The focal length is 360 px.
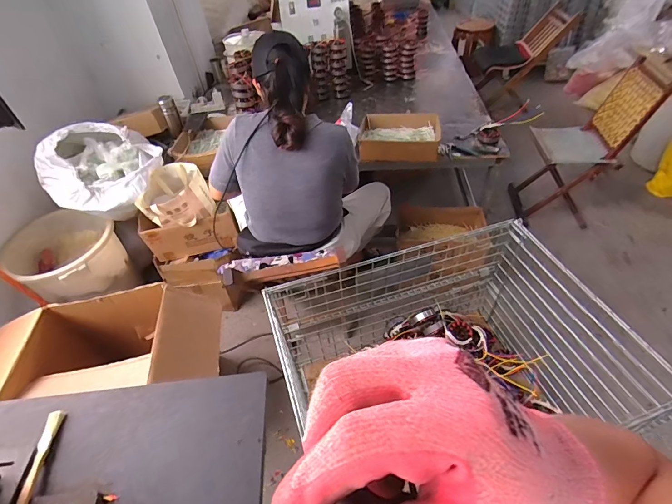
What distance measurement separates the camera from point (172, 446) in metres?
0.564

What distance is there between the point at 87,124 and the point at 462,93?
1.708 metres

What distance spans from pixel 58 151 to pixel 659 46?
302.3 centimetres

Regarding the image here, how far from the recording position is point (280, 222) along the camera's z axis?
1121mm

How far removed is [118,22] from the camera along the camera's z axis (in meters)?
1.702

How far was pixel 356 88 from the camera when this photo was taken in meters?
2.044

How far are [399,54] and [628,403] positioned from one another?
5.818ft

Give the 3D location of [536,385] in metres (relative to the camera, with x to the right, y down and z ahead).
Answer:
(0.661, 0.440, 1.179)

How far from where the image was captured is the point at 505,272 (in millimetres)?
1187

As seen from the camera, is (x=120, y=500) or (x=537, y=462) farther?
(x=120, y=500)

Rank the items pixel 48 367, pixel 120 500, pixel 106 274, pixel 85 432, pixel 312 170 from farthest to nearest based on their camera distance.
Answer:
pixel 106 274
pixel 48 367
pixel 312 170
pixel 85 432
pixel 120 500

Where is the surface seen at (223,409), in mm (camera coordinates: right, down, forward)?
(-189, 263, 598)

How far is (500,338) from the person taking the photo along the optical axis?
1341mm

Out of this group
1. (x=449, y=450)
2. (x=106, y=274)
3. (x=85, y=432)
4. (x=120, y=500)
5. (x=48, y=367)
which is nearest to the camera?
(x=449, y=450)

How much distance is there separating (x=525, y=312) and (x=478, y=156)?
2.079ft

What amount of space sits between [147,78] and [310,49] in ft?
2.889

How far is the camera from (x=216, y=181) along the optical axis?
1.096 metres

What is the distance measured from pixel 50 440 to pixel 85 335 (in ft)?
2.369

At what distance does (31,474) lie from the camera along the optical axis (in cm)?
54.8

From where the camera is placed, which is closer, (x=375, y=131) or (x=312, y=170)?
(x=312, y=170)

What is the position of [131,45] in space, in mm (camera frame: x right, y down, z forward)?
(-1015, -1026, 1773)

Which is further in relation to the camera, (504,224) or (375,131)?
(375,131)

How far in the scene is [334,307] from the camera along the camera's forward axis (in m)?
1.161
